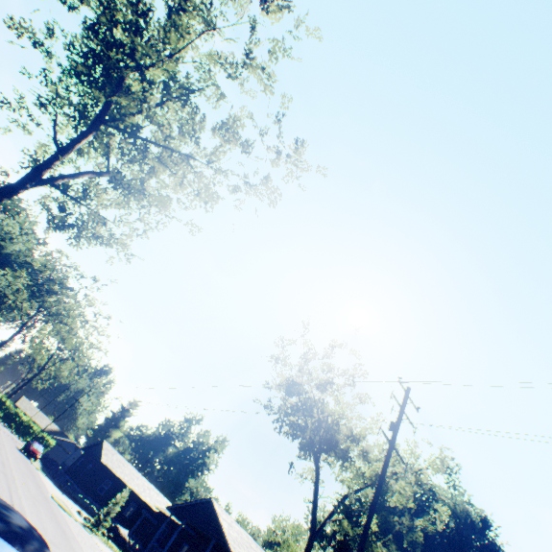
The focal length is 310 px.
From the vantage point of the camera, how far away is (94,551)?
18.7 meters

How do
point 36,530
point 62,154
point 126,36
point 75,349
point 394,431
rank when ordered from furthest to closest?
1. point 75,349
2. point 62,154
3. point 126,36
4. point 394,431
5. point 36,530

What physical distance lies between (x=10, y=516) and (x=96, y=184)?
20069mm

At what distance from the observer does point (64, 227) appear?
17662 millimetres

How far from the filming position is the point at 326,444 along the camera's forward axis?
74.9 feet

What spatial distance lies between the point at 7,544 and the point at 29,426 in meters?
78.9

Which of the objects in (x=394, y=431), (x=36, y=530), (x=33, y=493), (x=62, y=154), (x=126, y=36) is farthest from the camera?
(x=33, y=493)

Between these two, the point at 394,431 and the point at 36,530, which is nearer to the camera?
the point at 36,530

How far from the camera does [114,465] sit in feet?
139

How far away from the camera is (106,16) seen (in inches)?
632

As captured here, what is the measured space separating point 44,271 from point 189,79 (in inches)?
1792

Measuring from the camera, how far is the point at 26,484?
21.3 metres

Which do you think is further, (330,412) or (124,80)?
(330,412)

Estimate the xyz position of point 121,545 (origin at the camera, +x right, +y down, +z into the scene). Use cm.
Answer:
(-1556, 2746, 3102)

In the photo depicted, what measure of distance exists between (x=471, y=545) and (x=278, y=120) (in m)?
52.1

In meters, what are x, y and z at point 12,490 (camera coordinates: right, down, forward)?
(-13.97, 11.48, 16.67)

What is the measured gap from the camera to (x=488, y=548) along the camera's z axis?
3479 centimetres

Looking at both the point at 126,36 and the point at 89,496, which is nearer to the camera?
the point at 126,36

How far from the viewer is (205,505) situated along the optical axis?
26605 mm

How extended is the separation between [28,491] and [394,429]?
75.8 ft

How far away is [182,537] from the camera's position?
31831 millimetres

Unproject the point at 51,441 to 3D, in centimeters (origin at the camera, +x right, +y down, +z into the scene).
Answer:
(-4530, 3368, 6332)

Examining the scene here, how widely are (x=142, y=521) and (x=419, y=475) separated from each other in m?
40.5
